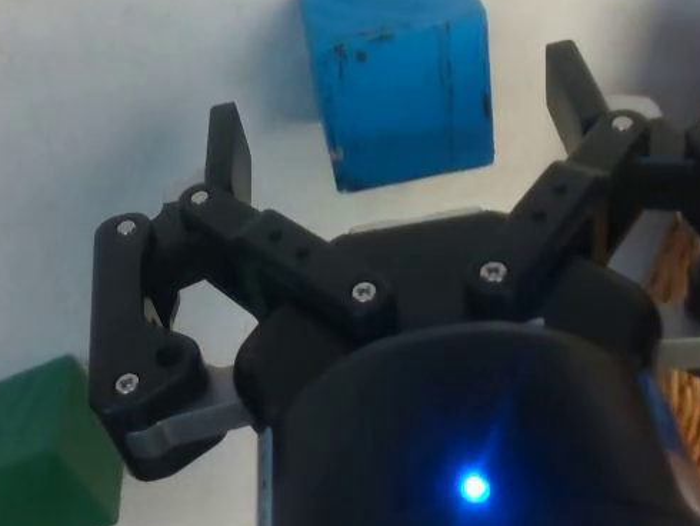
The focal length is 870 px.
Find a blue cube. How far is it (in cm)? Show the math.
Location: (396, 35)
Edges: (316, 89), (487, 56)
Span in the image = √((487 − 316)² + (89 − 56)²) = 174 px
Real span ≈ 4.7 cm
Distance from the camera = focal length × real span ÷ span in the image = 870 × 4.7 ÷ 174 = 23.5 cm
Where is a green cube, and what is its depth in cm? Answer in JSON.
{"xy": [32, 470], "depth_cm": 32.0}
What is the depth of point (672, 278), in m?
0.32
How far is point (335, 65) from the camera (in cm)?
23.7
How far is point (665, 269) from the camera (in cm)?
33.4
